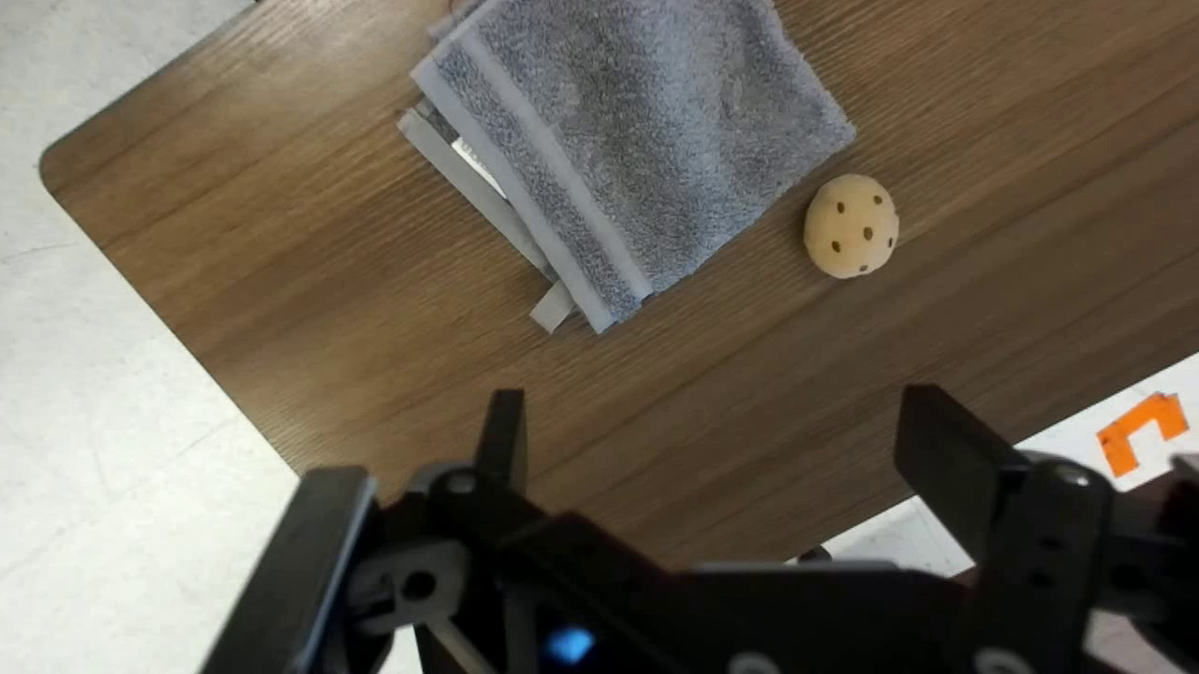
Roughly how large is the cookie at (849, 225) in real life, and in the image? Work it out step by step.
Physical span: about 5.4 cm
Opposite edges: (836, 177), (863, 276)
Apparent span = sqrt((863 - 836)^2 + (276 - 177)^2) = 103 px
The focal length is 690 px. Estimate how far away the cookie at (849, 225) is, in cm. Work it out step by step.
Distance from the camera = focal length * physical span / apparent span = 690 * 5.4 / 103 = 36.2 cm
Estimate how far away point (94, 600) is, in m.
1.30
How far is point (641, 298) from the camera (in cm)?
37.7
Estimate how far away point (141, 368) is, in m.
1.15
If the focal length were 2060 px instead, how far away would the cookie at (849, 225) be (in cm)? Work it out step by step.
Distance from the camera = focal length * physical span / apparent span = 2060 * 5.4 / 103 = 108.0 cm
